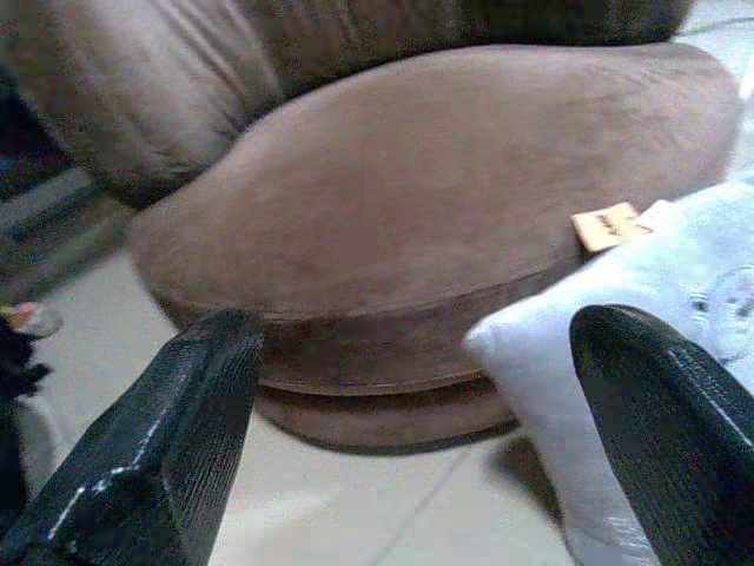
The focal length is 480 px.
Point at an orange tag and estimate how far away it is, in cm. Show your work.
Location: (610, 226)
Edge pixels: (578, 235), (636, 216)
Span in pixels = sqrt((636 - 578)^2 + (235 - 216)^2) = 61 px
True span: about 5.0 cm
Distance from the camera = focal length * true span / span in pixels = 480 * 5.0 / 61 = 39.3 cm
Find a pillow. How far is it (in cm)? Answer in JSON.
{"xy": [687, 271], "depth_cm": 36.1}
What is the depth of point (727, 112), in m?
0.520
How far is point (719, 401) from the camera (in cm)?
6.4
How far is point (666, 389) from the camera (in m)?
0.071
